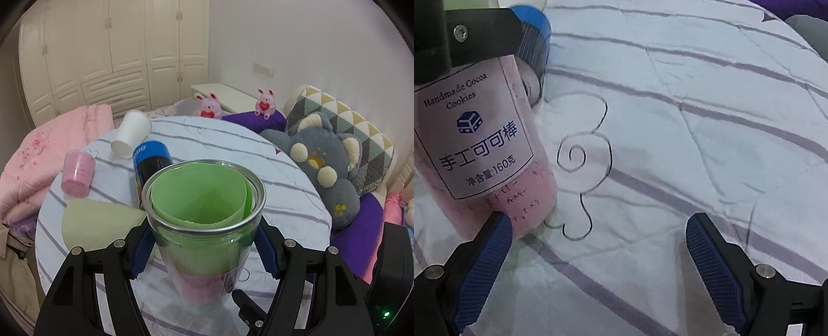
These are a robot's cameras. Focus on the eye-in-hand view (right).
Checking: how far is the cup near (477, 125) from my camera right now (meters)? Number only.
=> 0.09
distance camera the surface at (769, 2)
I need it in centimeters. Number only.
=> 54
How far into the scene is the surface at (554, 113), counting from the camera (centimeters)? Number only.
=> 21
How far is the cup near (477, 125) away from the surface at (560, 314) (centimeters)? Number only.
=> 9
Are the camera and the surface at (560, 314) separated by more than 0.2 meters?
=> no
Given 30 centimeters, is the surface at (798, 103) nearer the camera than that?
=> yes
